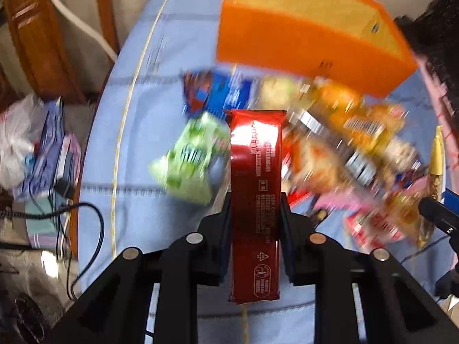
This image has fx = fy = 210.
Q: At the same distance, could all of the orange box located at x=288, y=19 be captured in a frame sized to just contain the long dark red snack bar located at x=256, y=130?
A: no
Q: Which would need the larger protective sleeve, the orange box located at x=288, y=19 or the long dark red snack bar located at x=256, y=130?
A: the orange box
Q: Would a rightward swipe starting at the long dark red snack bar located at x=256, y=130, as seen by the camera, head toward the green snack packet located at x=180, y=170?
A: no
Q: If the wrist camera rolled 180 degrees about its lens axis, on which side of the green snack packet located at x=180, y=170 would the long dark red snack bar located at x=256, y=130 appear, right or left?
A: left
